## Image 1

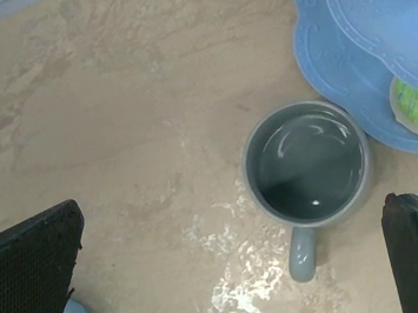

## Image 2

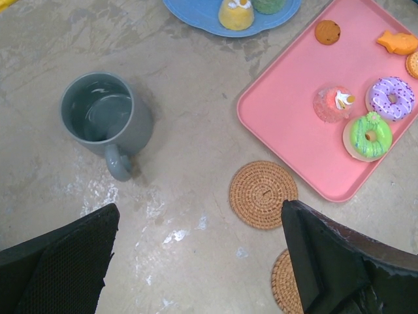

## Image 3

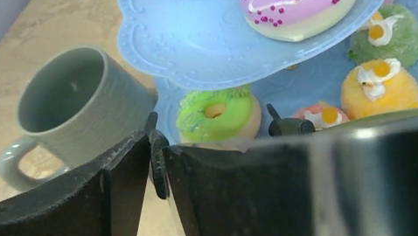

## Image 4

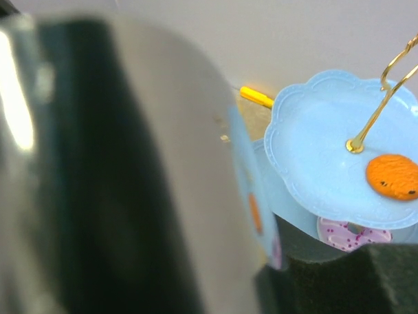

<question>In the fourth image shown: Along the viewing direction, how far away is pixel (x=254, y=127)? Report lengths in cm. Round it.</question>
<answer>Around 53 centimeters.</answer>
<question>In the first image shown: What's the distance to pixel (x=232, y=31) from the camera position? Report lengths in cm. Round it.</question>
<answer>Around 47 centimeters.</answer>
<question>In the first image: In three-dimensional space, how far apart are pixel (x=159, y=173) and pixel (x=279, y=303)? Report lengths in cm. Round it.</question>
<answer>Around 16 centimeters.</answer>
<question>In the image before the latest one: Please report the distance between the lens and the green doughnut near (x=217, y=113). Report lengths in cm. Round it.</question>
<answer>Around 29 centimeters.</answer>
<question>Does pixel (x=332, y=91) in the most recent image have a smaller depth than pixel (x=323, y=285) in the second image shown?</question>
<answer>No.</answer>
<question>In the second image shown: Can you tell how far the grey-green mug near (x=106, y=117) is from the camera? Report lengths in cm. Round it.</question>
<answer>Around 41 centimeters.</answer>
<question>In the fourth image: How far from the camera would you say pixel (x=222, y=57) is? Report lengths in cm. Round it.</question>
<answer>Around 58 centimeters.</answer>
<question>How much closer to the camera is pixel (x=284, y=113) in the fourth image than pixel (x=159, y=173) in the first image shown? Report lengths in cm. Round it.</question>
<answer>21 centimeters.</answer>
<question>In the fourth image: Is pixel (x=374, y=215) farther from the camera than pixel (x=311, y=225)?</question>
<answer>No.</answer>
